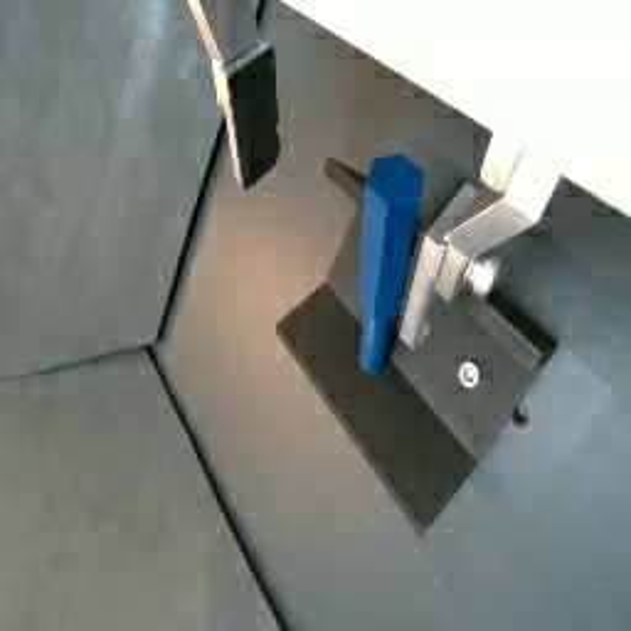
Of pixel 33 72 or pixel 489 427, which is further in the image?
pixel 33 72

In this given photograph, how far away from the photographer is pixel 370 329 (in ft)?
0.639

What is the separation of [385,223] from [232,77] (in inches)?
2.65

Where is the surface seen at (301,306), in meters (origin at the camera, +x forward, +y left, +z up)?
(0.245, 0.004, 0.004)

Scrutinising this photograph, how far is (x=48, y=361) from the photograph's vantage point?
1.305ft

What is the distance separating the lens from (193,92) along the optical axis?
1.018ft

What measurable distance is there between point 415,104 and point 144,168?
232mm

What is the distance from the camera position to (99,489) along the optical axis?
34.2 centimetres

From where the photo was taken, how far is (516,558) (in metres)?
0.189

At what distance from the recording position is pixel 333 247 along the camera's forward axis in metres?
0.257

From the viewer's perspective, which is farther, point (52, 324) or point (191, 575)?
point (52, 324)

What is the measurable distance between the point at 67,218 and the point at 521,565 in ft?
1.298

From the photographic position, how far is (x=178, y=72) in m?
0.306

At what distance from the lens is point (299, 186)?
275mm

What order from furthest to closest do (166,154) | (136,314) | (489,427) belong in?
(136,314)
(166,154)
(489,427)

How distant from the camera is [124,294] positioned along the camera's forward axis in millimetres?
371

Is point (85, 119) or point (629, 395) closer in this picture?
point (629, 395)

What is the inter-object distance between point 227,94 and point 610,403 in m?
0.185

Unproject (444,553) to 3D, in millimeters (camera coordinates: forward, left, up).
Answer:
(212, -76, -99)

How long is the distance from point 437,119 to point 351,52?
2.83 inches

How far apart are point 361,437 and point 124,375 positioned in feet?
0.941

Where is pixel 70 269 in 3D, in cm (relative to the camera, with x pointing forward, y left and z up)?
(36.4, 22.8, 3.2)

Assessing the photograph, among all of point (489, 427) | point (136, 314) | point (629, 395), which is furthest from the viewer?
point (136, 314)
